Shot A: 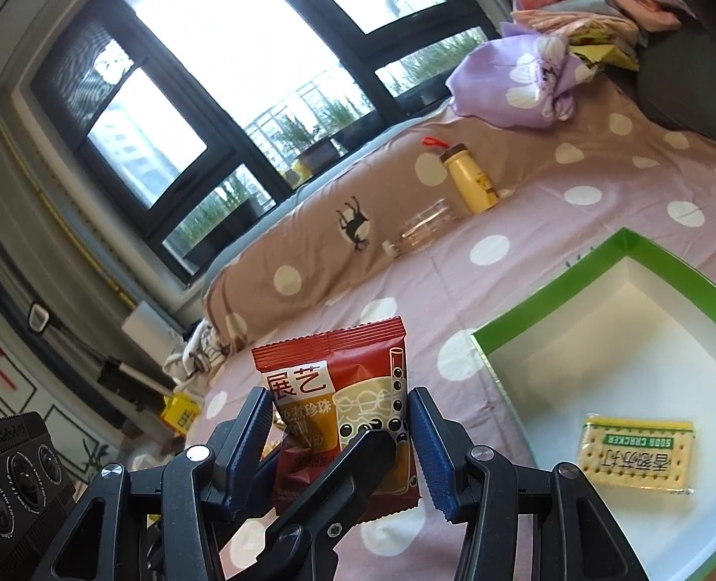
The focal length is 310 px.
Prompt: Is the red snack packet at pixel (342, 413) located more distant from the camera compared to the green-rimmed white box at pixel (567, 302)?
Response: no

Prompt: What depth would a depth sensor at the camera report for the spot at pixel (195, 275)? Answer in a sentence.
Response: The spot at pixel (195, 275) appears at a camera distance of 1.37 m.

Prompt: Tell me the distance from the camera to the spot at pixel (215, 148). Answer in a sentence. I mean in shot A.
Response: From where the picture was taken, the spot at pixel (215, 148) is about 1.09 m away.

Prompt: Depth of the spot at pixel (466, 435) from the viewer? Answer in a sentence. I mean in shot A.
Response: The photo places the spot at pixel (466, 435) at a depth of 0.08 m.

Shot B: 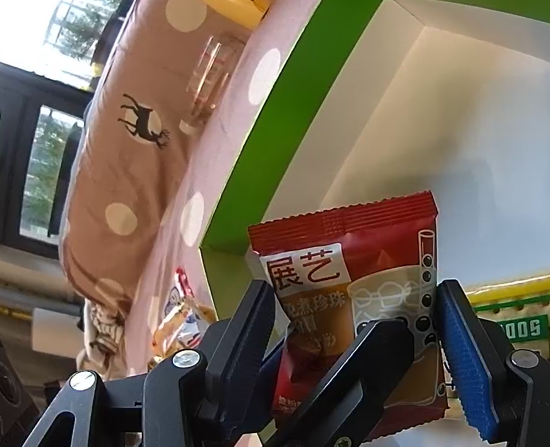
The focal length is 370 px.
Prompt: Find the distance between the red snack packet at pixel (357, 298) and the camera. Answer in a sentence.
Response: The camera sees the red snack packet at pixel (357, 298) at a depth of 0.11 m.

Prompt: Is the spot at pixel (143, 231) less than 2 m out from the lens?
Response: yes

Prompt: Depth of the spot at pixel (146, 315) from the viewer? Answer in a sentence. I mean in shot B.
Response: The distance between the lens and the spot at pixel (146, 315) is 0.60 m.

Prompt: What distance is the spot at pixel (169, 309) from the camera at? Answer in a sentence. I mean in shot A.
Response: The scene depth at the spot at pixel (169, 309) is 1.27 m.

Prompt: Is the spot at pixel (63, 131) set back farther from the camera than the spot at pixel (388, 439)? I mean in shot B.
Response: yes

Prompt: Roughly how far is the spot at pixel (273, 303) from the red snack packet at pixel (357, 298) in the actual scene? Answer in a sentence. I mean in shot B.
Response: Measured point to point, the spot at pixel (273, 303) and the red snack packet at pixel (357, 298) are 0.03 m apart.

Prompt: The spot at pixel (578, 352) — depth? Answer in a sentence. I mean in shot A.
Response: From the lens, the spot at pixel (578, 352) is about 0.24 m away.

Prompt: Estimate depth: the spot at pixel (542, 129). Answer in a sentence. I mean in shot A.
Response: From the lens, the spot at pixel (542, 129) is about 0.49 m away.

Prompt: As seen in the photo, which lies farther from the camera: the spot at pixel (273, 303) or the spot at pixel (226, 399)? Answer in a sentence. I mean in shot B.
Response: Of the spot at pixel (273, 303) and the spot at pixel (226, 399), the camera is farther from the spot at pixel (273, 303).

